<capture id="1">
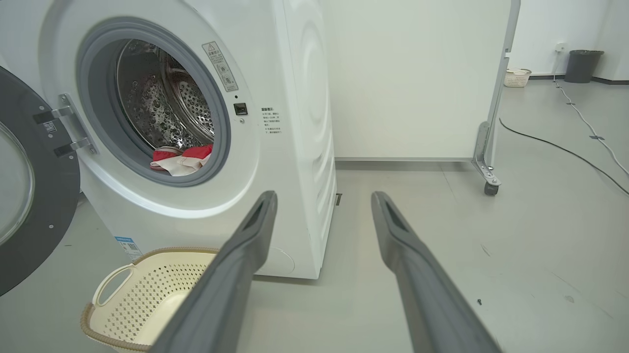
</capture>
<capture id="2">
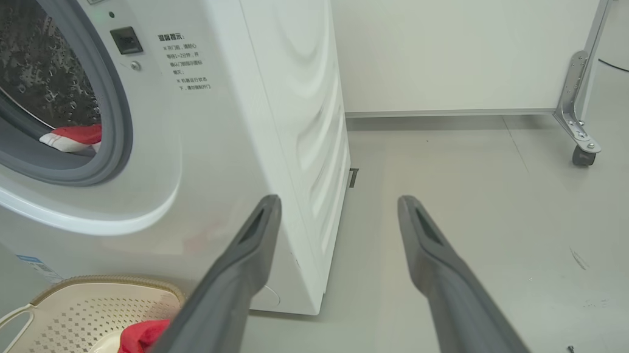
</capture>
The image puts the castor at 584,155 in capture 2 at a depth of 68.3 centimetres.
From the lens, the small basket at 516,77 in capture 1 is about 223.4 centimetres away.
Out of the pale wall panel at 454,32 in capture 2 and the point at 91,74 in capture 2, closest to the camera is the point at 91,74 in capture 2.
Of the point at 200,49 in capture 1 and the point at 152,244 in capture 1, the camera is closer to the point at 200,49 in capture 1.
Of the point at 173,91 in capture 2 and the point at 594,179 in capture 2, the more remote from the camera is the point at 594,179 in capture 2.
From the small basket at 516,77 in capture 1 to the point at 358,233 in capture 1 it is 264.8 centimetres.
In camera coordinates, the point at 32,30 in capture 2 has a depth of 51.7 centimetres.
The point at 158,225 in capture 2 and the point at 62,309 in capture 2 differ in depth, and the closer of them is the point at 158,225 in capture 2.
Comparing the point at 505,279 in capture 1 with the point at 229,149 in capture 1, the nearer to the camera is the point at 229,149 in capture 1.
